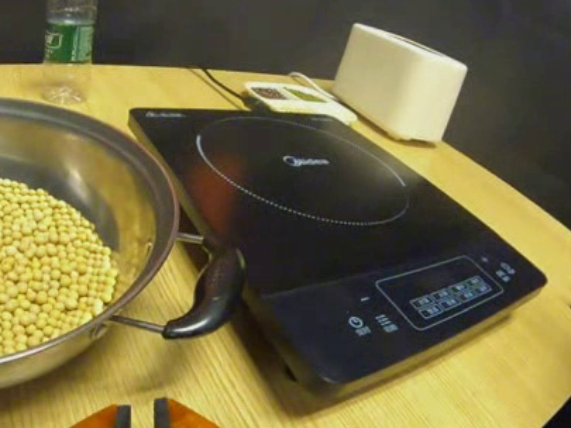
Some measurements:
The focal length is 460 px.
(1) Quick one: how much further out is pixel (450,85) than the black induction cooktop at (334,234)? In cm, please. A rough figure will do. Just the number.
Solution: 31
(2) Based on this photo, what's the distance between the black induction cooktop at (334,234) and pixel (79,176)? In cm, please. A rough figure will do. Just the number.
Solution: 18
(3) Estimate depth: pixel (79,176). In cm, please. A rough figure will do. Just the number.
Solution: 28
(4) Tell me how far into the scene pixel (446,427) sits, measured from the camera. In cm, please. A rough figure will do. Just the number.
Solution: 24
